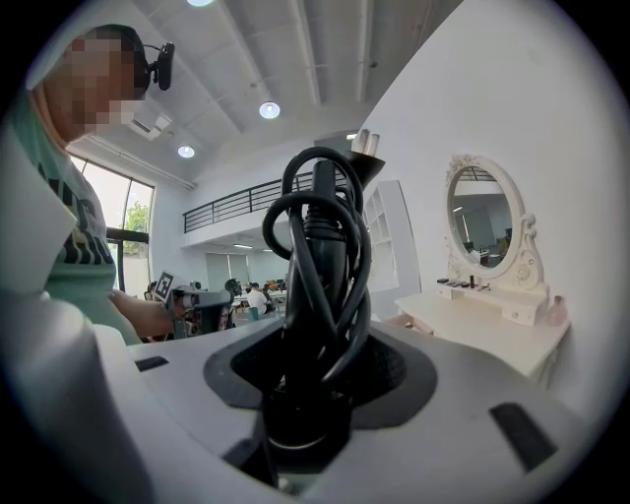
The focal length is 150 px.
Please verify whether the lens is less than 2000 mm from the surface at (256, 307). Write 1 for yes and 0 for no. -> 0
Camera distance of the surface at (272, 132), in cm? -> 420.1 cm.
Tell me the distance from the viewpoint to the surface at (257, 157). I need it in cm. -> 438.0 cm.
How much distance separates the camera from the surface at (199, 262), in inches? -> 194.1 in.
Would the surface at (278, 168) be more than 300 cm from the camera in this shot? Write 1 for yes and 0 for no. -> 1
